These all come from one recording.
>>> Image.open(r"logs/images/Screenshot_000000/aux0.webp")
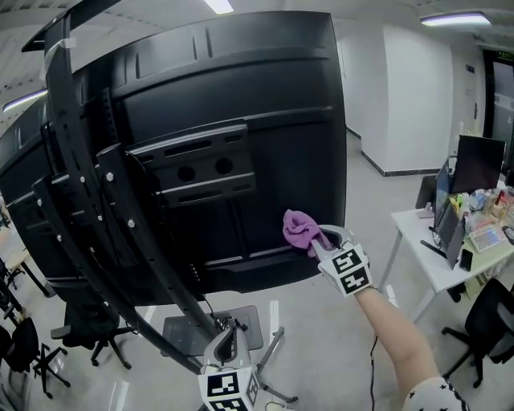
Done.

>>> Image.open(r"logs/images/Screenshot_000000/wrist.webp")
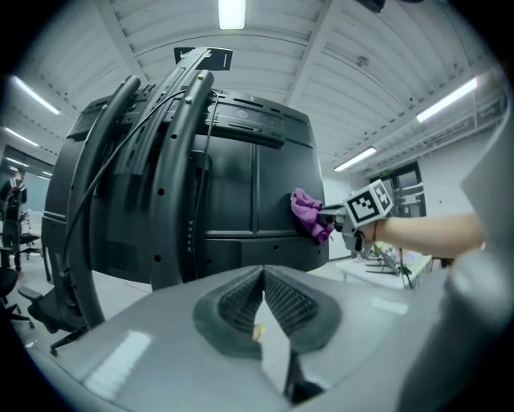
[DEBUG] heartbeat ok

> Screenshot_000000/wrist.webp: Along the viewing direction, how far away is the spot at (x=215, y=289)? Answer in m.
About 0.065 m.
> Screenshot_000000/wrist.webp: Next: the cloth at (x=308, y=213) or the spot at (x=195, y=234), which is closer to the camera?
The spot at (x=195, y=234).
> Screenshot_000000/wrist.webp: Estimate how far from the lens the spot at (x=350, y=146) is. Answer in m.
About 2.377 m.
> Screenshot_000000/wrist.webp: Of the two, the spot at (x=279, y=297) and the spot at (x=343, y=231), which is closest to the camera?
The spot at (x=279, y=297).
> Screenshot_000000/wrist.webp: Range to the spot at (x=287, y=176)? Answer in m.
About 0.373 m.
